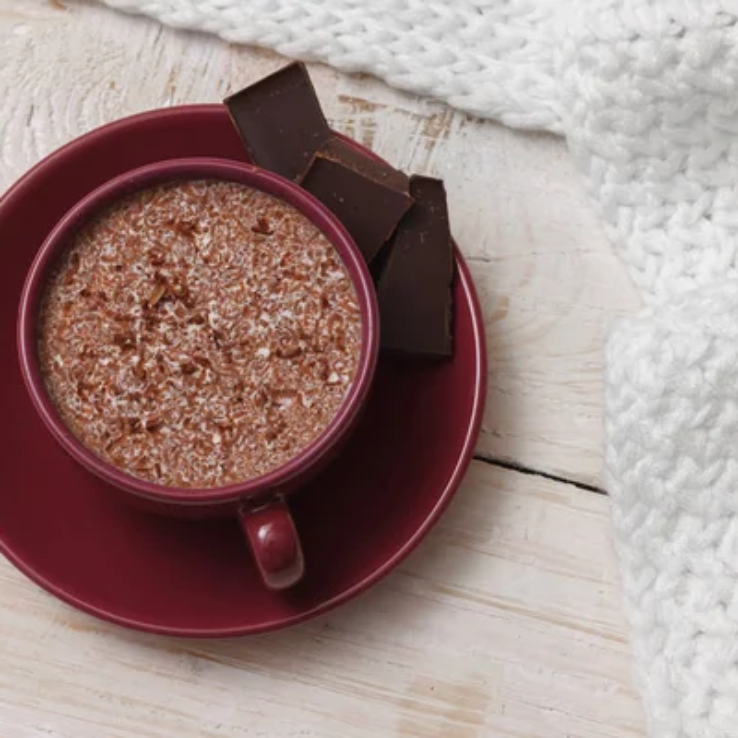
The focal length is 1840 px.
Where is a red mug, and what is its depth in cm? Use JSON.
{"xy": [253, 491], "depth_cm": 47.4}
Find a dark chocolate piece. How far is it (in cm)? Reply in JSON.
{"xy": [419, 277], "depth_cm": 51.7}
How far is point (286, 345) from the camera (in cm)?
49.0
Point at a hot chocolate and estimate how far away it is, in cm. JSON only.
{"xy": [198, 333], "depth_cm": 49.0}
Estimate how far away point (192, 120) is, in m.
0.527
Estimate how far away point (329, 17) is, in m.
0.553
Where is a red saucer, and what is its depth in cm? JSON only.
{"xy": [142, 543], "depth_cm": 51.6}
